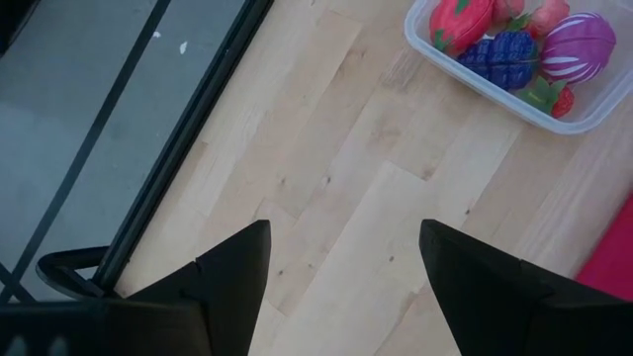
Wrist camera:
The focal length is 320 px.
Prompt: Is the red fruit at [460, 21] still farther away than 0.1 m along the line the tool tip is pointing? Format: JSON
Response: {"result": true}

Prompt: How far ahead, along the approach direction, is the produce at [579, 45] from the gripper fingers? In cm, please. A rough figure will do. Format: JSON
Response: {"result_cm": 17}

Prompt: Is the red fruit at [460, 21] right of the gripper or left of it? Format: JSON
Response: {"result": "right"}

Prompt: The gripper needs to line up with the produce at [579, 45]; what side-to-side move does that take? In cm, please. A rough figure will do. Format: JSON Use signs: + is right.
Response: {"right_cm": 19}

